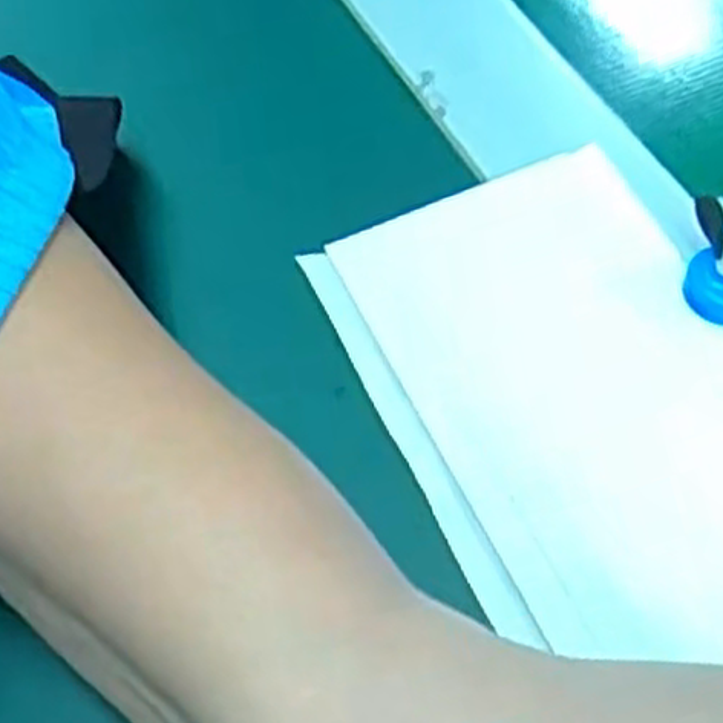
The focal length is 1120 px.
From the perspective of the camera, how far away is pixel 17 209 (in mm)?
197

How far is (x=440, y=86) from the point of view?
0.982 ft

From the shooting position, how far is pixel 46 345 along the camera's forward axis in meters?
0.182

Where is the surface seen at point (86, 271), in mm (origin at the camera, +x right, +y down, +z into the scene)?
(-49, -16, 199)

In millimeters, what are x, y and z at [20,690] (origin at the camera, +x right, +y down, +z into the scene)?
(-66, 63, 215)

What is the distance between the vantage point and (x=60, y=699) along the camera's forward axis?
0.696 ft

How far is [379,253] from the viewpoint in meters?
0.268

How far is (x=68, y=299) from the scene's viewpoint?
0.625ft

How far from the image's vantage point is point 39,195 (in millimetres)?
202

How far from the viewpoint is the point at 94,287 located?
0.644 ft

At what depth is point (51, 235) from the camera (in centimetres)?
19.7

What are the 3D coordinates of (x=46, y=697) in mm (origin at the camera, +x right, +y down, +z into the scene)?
(-60, 64, 213)
